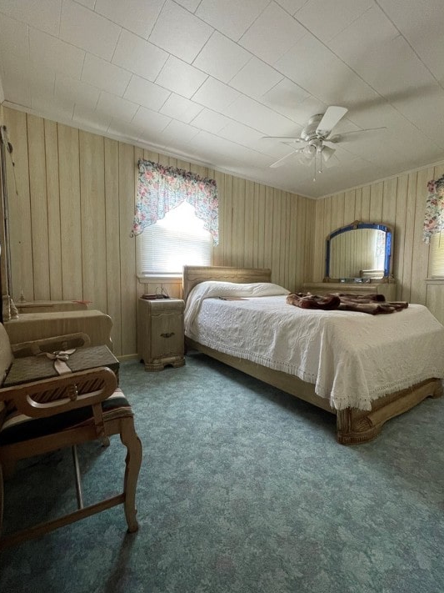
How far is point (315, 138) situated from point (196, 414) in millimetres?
2640

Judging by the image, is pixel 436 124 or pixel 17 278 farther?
pixel 436 124

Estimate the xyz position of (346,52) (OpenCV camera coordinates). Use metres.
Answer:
(0.83, -1.62, 1.78)

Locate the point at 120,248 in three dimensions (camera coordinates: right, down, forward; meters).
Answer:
(-1.16, -0.54, 2.96)

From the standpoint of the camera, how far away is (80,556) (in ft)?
2.92

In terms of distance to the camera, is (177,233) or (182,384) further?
(177,233)

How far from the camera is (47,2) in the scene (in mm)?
1468

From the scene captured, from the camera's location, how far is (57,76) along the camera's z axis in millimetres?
1993

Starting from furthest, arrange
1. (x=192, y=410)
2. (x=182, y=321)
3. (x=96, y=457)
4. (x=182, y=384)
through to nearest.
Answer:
(x=182, y=321)
(x=182, y=384)
(x=192, y=410)
(x=96, y=457)

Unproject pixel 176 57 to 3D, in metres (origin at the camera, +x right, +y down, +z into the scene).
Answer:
(-0.32, -1.64, 1.83)

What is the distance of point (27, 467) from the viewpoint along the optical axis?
4.32ft

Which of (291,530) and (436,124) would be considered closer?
(291,530)

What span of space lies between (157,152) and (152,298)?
177 cm

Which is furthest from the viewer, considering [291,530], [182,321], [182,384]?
[182,321]

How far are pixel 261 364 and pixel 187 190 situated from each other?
2427 millimetres

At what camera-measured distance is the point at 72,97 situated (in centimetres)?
222

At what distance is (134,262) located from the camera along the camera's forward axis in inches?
121

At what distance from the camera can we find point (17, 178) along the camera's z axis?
7.75 ft

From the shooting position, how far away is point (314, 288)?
4650 millimetres

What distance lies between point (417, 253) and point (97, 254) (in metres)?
4.19

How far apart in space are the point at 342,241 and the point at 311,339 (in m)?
3.43

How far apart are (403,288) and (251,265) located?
2.25 meters

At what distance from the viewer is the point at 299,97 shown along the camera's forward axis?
2237 mm
